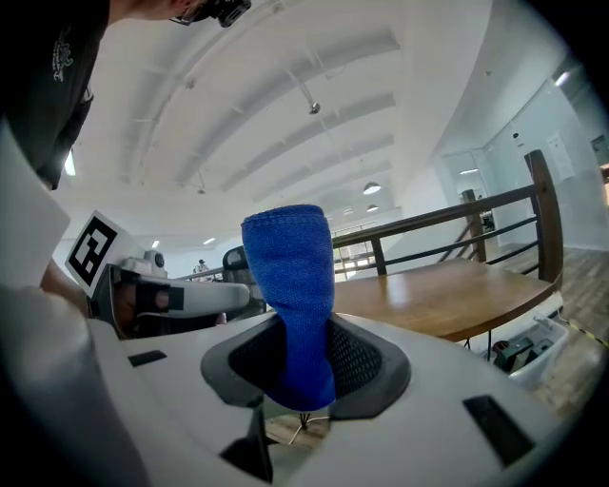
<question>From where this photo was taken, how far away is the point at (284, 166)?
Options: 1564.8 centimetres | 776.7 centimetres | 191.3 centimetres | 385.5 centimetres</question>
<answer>385.5 centimetres</answer>
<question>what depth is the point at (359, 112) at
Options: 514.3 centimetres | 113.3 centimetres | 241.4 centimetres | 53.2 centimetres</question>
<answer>241.4 centimetres</answer>
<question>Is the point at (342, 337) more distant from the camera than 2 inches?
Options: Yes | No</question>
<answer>Yes</answer>
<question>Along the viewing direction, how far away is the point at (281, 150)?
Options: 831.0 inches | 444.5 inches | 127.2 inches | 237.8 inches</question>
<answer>127.2 inches</answer>
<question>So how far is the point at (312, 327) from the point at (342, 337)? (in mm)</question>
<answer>20 millimetres.</answer>
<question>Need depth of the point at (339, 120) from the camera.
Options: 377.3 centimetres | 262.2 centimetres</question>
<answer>262.2 centimetres</answer>
